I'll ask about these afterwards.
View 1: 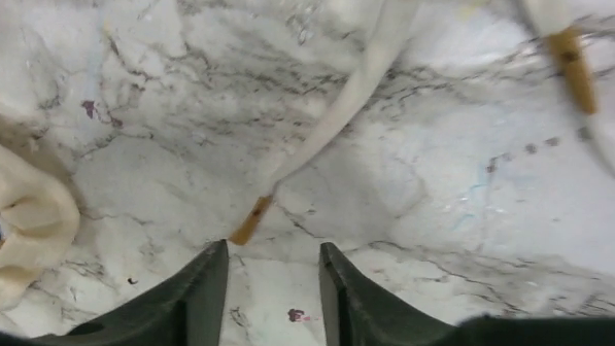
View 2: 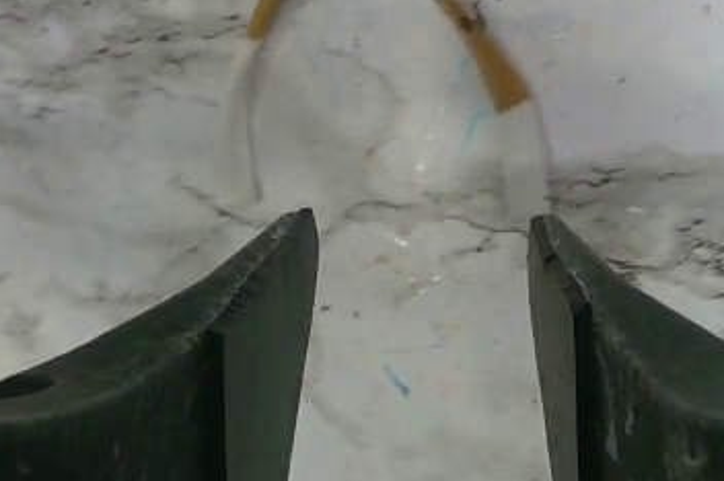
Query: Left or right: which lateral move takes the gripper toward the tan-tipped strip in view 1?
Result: right
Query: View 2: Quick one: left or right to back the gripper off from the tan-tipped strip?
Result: left
